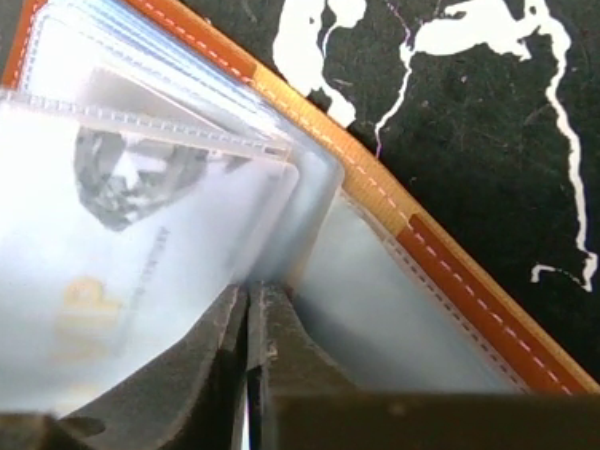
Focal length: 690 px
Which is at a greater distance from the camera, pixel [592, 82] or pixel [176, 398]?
pixel [592, 82]
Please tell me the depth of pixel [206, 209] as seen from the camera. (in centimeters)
13.0 cm
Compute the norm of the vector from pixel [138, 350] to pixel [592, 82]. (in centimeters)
10.2 cm
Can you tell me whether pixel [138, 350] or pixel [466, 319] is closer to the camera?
pixel [466, 319]
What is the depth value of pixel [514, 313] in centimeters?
12.3 cm
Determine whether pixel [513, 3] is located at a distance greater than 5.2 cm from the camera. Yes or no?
yes
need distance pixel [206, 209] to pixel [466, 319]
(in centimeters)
5.2 cm
